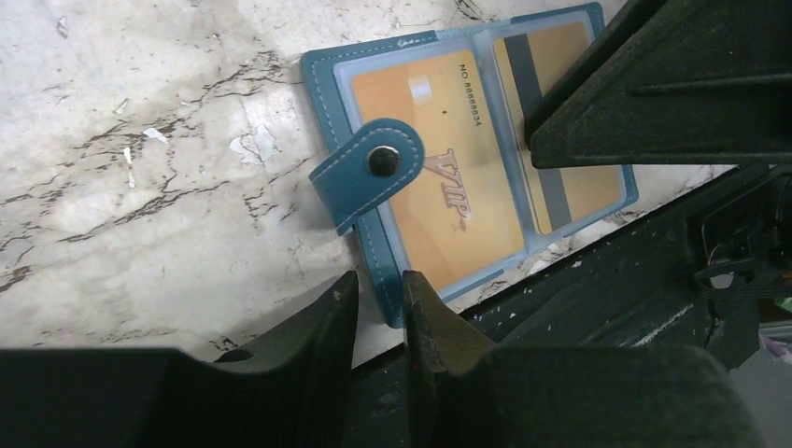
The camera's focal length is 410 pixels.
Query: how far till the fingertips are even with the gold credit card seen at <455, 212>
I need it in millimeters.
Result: 29 mm
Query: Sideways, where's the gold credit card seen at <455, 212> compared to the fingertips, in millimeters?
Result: 30 mm to the right
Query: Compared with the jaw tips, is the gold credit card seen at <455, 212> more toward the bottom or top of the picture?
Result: top
